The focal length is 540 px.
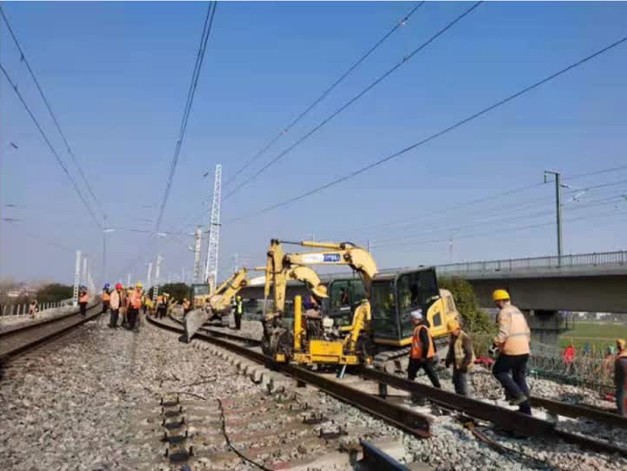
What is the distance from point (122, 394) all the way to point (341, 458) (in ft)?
17.2

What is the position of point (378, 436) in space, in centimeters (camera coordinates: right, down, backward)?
(75, 233, -627)

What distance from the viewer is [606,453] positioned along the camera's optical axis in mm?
6084

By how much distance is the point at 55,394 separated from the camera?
356 inches

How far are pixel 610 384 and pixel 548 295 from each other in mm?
21822

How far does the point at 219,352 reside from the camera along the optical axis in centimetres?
1632

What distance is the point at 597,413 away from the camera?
26.0 feet

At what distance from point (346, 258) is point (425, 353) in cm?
435

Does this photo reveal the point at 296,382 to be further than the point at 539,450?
Yes

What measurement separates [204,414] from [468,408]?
3889 millimetres

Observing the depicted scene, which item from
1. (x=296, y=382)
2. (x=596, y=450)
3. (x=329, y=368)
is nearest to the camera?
(x=596, y=450)

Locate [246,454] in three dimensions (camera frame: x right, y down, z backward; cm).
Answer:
(-73, 238, -587)

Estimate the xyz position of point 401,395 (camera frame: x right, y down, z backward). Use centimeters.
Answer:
(168, 303, -1027)

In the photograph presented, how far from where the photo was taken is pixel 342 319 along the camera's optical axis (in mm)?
15812

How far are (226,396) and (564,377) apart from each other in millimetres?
7869

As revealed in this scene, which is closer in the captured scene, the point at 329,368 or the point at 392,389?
the point at 392,389

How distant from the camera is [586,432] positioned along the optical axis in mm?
7639

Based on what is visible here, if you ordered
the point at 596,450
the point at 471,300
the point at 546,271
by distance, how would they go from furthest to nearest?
the point at 546,271 → the point at 471,300 → the point at 596,450

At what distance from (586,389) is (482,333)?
33.4 feet

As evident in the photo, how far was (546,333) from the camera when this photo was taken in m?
33.6

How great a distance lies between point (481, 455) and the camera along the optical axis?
5.91 meters

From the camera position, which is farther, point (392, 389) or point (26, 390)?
point (392, 389)
